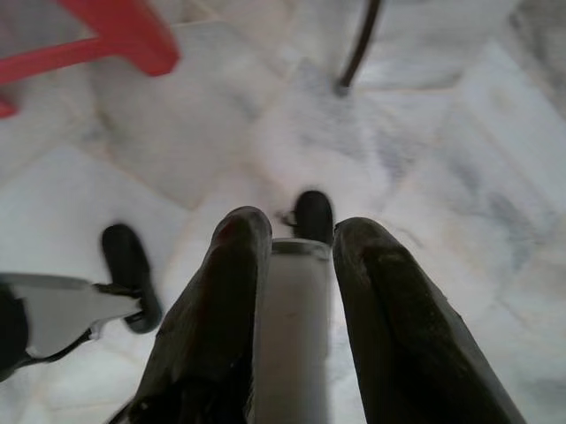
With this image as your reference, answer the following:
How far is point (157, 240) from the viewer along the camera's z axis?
639 mm

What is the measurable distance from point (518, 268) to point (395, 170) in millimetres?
300

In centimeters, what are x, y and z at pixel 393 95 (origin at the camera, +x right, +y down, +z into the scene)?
(20.1, -19.4, 62.4)

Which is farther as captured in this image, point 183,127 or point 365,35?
point 183,127

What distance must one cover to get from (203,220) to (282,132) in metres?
0.211

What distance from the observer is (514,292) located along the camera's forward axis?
662 mm

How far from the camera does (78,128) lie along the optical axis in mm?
620

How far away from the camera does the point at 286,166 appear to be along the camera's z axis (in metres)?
0.634

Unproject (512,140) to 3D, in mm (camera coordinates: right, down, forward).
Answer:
(419, -117, 634)

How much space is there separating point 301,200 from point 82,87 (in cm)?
42.5

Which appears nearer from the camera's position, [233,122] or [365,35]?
[365,35]

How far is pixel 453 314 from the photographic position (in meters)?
0.067

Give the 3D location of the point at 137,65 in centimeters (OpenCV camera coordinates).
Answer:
(-22.7, -22.4, 56.7)

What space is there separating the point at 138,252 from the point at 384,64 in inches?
21.49

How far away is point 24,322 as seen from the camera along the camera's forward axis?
0.317 metres

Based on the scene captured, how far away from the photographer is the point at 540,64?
0.625 m

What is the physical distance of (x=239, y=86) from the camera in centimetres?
62.2

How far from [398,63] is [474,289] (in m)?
0.437

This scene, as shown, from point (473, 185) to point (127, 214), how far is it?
2.049 ft

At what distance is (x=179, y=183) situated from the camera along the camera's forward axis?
0.631m
